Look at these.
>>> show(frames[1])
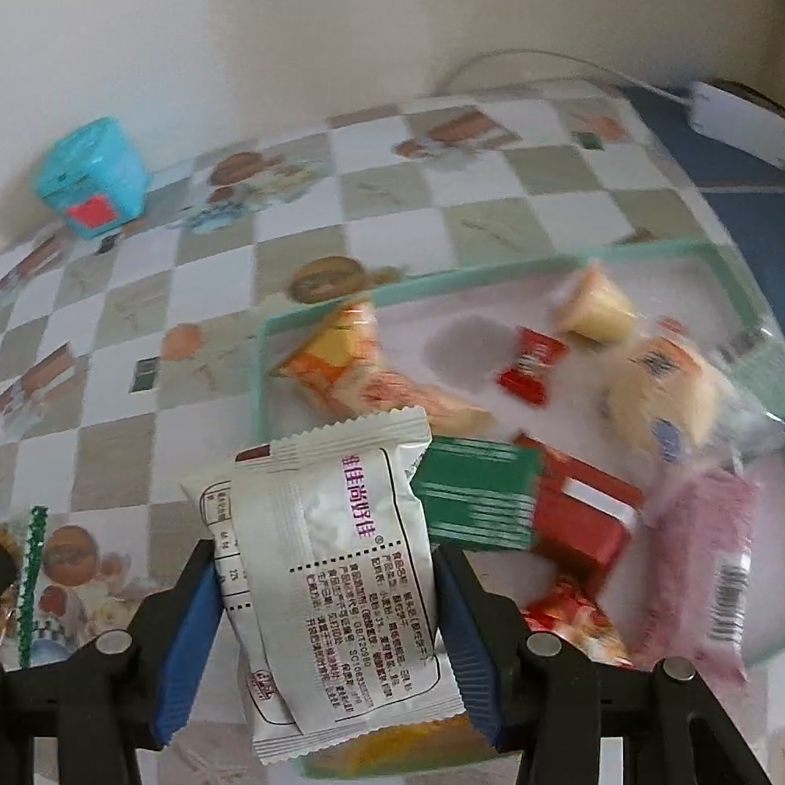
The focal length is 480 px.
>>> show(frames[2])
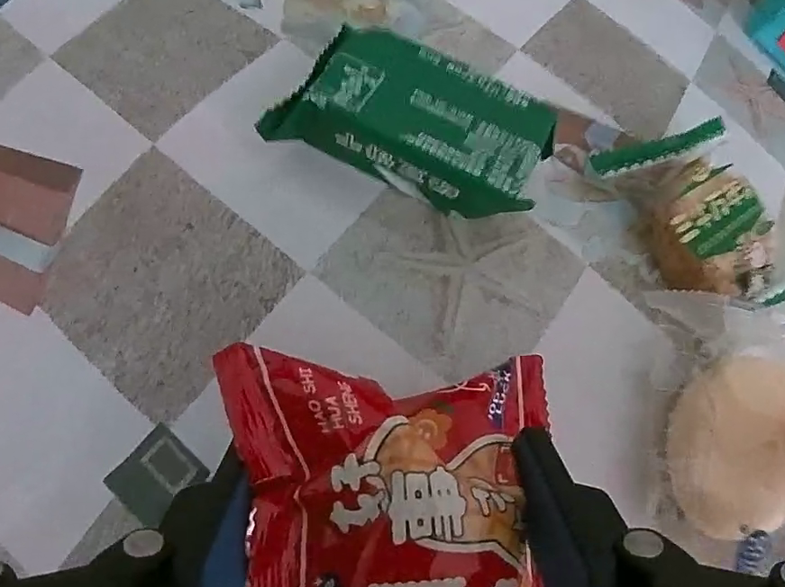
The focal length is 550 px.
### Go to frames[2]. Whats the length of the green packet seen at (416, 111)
7.0 centimetres

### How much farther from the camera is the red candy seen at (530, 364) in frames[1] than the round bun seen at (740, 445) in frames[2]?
10.0 centimetres

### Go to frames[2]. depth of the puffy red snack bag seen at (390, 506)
9.7 centimetres

